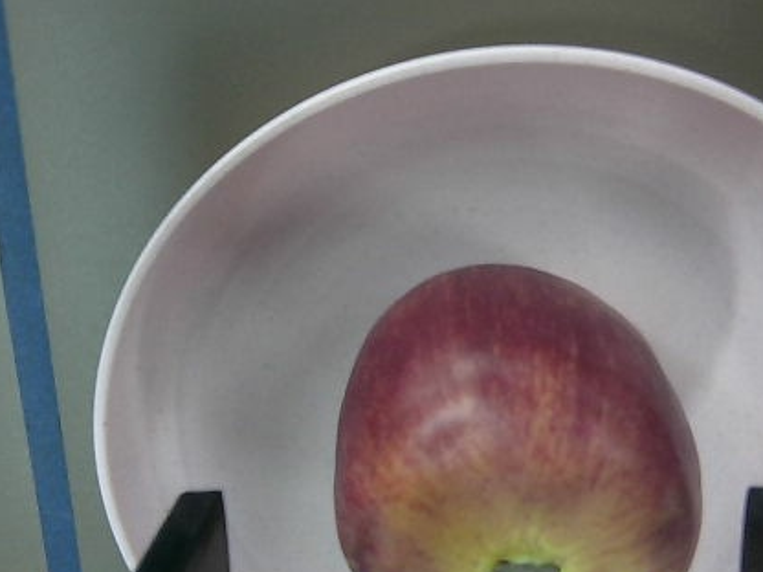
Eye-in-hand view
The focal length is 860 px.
> How far is the bowl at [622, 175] from the end of the gripper fingers?
3.1 in
> how far is the hand from the apple at the finger tips
0.8 in
